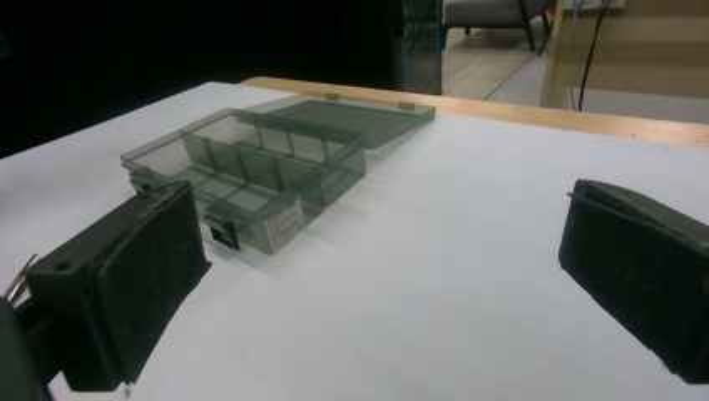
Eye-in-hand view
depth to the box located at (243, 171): 0.34 m.
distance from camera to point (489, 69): 2.65 m.
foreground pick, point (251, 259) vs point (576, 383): Point (576, 383).
